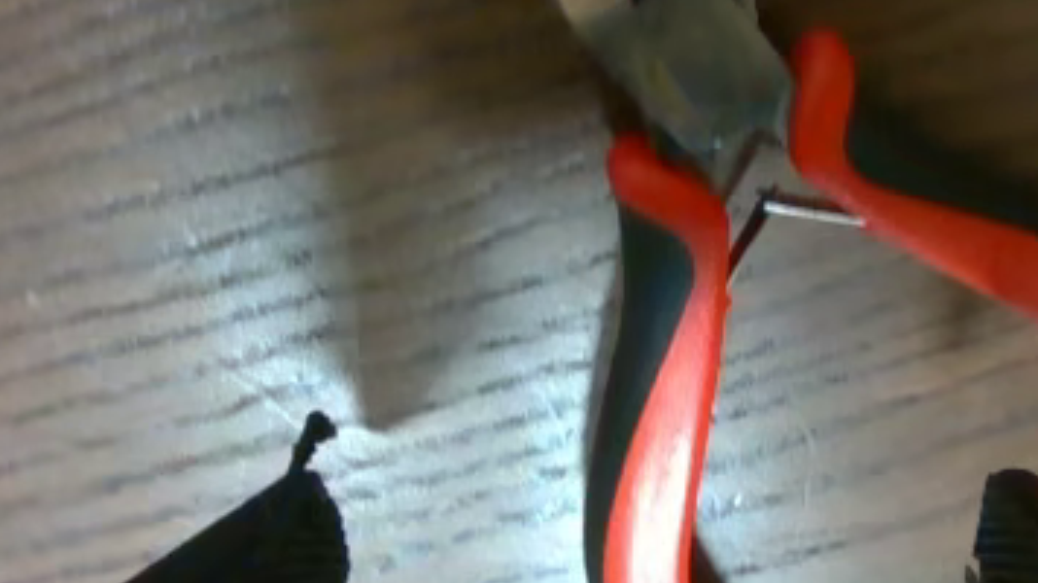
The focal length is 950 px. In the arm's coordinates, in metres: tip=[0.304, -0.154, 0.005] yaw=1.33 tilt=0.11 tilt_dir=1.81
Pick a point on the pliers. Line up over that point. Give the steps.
Pliers: pixel (677, 45)
Where the gripper would land: (647, 518)
Offset right in the image ≈ 0.002 m
Offset up in the image ≈ 0.049 m
Image right, in the arm's axes = (cos(yaw), sin(yaw)) = (cos(1.33), sin(1.33)) = (0.238, 0.971)
Image up, in the arm's axes = (-sin(yaw), cos(yaw)) = (-0.971, 0.238)
Move = offset right · image right + offset up · image up = 0.002 · (0.238, 0.971) + 0.049 · (-0.971, 0.238) = (-0.047, 0.014) m
New position = tip + move = (0.304, -0.154) + (-0.047, 0.014) = (0.257, -0.140) m
Distance to move = √((-0.047)² + 0.014²) = 0.049 m
Already lined up (within 0.02 m)? 0.049 ≥ 0.02, so no
